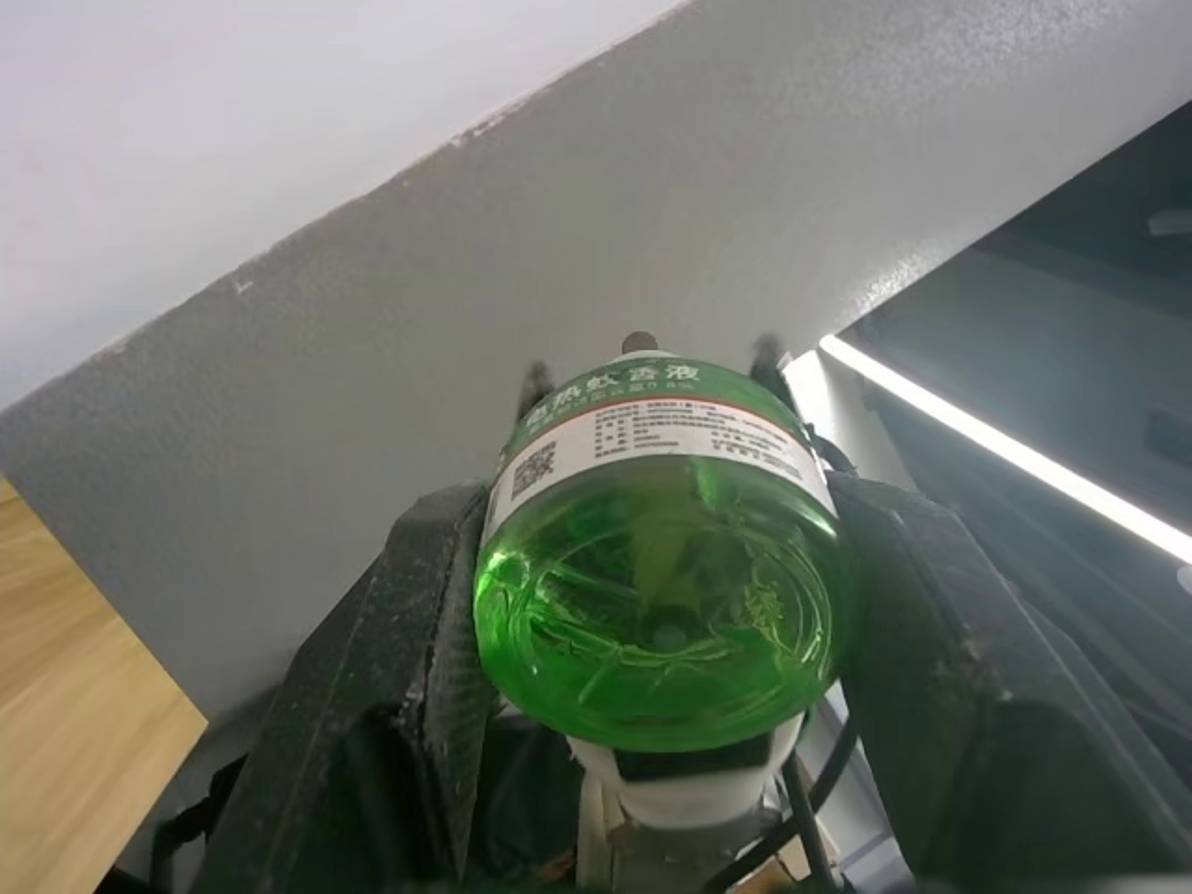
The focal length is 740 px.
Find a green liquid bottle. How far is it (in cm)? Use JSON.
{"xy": [663, 582], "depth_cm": 7.6}
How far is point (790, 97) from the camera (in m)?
0.737
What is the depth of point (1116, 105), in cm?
88.0
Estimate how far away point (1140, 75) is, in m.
0.872
